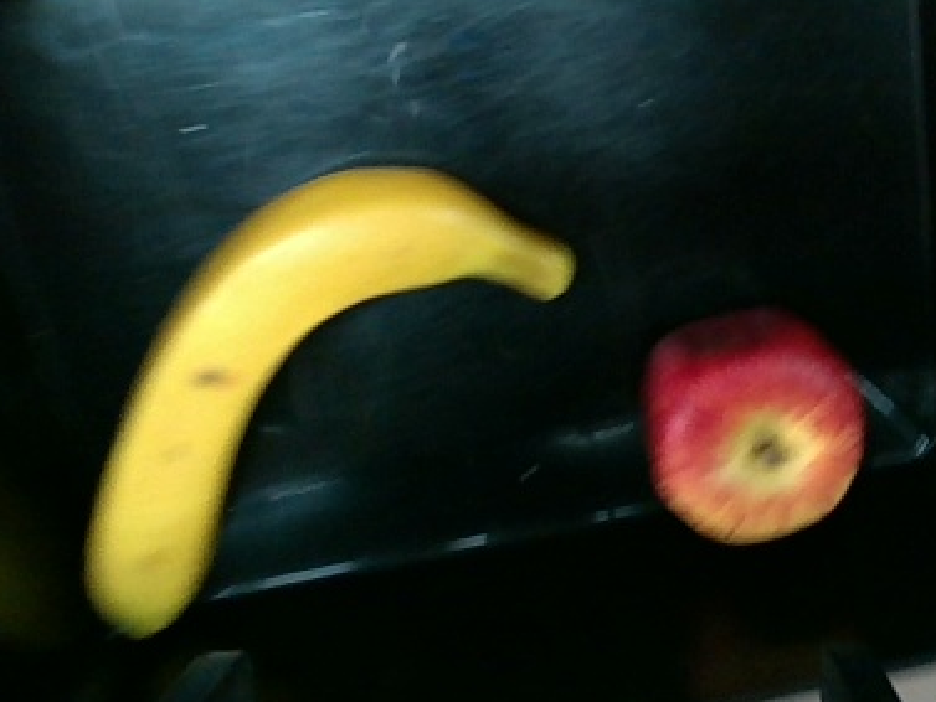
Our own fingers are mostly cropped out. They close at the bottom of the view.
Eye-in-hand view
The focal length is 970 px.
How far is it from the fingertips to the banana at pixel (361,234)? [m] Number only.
0.155
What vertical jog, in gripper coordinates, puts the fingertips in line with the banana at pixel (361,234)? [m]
0.073 up
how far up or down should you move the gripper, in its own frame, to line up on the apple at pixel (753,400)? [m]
0.024 up
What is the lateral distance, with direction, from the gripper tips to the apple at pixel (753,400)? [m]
0.054 to the right
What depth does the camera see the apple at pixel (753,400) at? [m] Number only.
0.283
